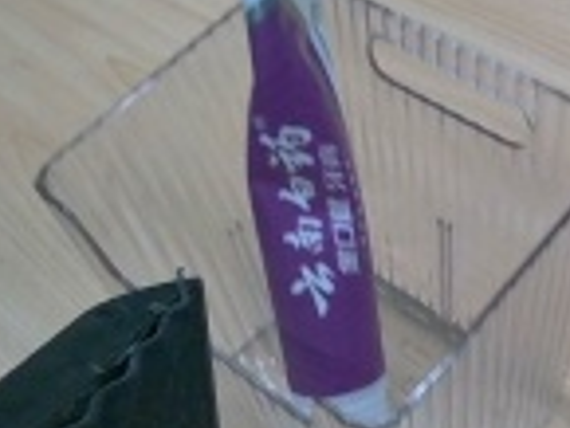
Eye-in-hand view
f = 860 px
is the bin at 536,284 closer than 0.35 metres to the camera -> Yes.
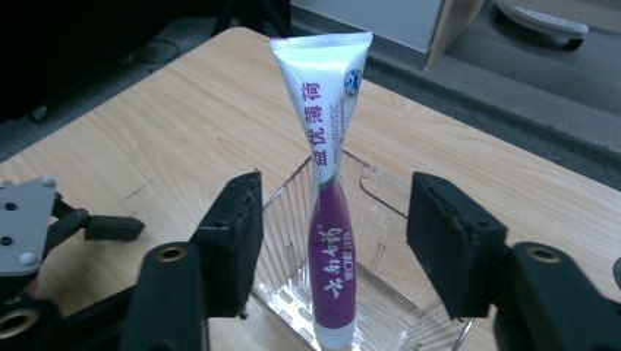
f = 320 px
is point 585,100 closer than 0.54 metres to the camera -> No.
